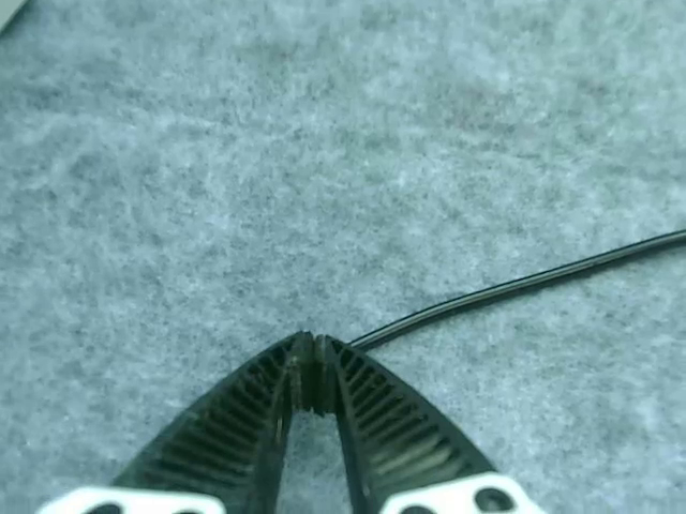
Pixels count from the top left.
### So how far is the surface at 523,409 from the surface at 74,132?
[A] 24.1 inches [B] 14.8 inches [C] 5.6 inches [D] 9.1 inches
[C]

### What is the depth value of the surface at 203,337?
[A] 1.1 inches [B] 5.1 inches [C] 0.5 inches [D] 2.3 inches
[B]

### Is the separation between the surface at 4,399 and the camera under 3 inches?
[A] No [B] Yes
[A]

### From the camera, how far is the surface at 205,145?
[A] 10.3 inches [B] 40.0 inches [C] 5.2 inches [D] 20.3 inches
[C]

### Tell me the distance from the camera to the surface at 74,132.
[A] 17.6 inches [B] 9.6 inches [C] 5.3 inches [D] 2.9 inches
[C]

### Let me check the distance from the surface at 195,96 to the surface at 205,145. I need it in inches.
0.5 inches

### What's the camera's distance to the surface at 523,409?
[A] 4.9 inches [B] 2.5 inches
[A]

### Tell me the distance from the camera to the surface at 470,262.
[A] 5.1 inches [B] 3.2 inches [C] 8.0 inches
[A]

